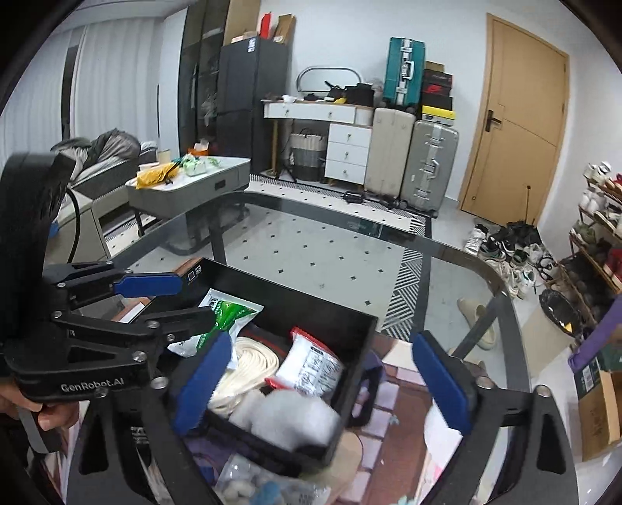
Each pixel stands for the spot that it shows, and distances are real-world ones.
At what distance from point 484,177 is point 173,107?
11.771ft

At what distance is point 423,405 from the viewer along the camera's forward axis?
0.624ft

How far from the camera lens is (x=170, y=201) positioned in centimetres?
86.4

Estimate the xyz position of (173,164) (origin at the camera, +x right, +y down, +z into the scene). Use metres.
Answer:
(-0.747, -0.523, 0.935)

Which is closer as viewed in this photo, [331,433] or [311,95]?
[331,433]

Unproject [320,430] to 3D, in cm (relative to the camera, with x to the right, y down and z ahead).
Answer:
(-0.2, 8.7, 10.7)

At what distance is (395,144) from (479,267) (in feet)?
4.832

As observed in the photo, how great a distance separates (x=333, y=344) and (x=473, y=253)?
1.400 metres

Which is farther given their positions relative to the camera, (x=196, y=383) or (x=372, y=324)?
(x=372, y=324)

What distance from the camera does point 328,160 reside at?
1.851 metres

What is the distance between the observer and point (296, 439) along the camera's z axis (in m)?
0.107

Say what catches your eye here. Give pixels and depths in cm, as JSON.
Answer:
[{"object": "black rectangular plastic bin", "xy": [311, 307], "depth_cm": 19.6}, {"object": "red-edged white packet", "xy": [311, 365], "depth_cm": 19.0}]

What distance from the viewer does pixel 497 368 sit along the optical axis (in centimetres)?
22.8

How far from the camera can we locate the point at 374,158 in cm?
168.8

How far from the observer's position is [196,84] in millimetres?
1800

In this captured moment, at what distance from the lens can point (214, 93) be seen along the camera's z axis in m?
1.845

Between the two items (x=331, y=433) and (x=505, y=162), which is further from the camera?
(x=505, y=162)

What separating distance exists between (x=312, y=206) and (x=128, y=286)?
0.451 m
